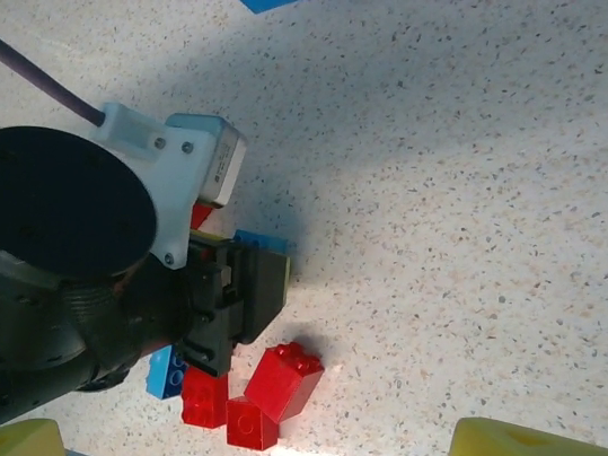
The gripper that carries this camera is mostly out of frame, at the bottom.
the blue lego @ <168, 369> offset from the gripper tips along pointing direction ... 20.7 cm
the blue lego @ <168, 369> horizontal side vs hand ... Left
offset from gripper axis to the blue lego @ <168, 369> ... Left 6.5 cm and down 14.6 cm
